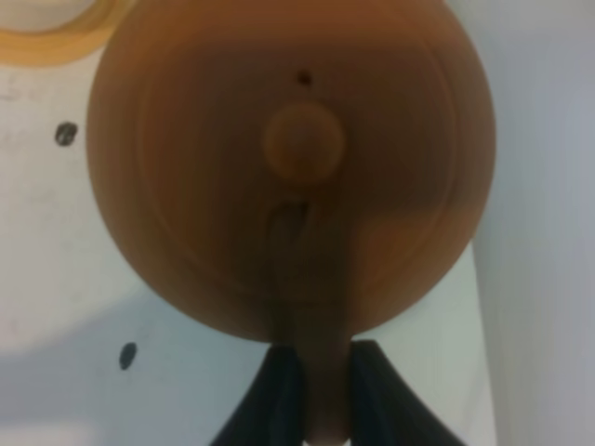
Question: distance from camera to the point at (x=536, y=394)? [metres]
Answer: 0.348 metres

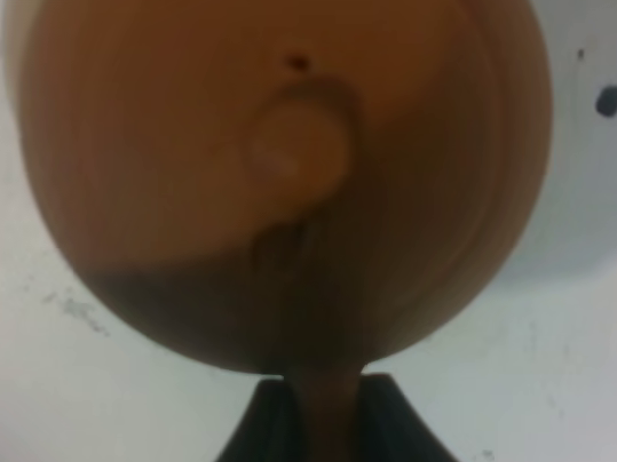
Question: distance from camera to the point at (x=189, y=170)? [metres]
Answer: 0.133 metres

